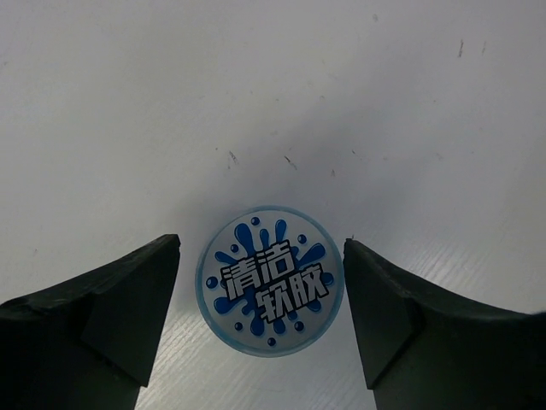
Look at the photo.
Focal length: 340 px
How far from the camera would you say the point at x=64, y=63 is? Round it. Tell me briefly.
The depth of the point at x=64, y=63 is 8 in.
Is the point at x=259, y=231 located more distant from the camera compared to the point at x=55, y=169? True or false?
false
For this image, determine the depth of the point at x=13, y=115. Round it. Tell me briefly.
The distance between the lens and the point at x=13, y=115 is 8 in.
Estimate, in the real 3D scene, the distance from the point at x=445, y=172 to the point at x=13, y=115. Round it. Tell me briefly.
The real-world distance between the point at x=445, y=172 and the point at x=13, y=115 is approximately 11 in.
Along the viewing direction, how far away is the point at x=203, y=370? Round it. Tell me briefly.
The estimated depth of the point at x=203, y=370 from the camera is 8 in.
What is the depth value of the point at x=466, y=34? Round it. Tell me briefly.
The depth of the point at x=466, y=34 is 9 in.
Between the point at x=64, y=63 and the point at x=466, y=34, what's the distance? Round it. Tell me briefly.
The distance separating the point at x=64, y=63 and the point at x=466, y=34 is roughly 11 in.
